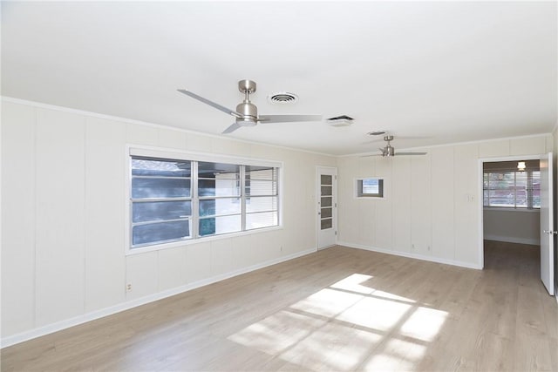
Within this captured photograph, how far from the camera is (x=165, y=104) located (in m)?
2.84

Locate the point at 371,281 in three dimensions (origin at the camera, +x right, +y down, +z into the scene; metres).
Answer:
(1.52, 1.57, 4.40)

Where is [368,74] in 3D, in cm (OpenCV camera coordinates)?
(70, -88, 211)

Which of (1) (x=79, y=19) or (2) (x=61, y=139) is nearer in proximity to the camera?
(1) (x=79, y=19)

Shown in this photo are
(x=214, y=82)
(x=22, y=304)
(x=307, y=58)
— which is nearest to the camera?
(x=307, y=58)

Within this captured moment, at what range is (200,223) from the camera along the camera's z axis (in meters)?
4.30

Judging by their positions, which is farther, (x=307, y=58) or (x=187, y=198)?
(x=187, y=198)

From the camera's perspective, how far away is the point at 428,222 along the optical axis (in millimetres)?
5660

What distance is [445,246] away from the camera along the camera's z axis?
545 cm

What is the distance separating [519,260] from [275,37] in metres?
6.93

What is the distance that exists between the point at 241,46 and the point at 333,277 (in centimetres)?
400

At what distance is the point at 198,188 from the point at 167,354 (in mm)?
2311

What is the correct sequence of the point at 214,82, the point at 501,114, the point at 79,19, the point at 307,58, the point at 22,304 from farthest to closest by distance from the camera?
the point at 501,114 → the point at 22,304 → the point at 214,82 → the point at 307,58 → the point at 79,19

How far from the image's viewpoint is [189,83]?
227 centimetres

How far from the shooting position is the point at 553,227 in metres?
3.71

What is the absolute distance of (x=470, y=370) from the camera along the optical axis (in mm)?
2240

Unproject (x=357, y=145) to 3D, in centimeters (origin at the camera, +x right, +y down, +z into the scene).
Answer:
(160, -83, 544)

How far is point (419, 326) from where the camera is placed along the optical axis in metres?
2.97

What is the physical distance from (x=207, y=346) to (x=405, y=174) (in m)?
5.19

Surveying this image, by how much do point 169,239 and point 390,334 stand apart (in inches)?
122

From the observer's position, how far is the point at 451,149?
538 cm

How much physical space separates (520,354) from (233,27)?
3588mm

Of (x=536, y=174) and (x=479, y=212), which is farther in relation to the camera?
(x=536, y=174)
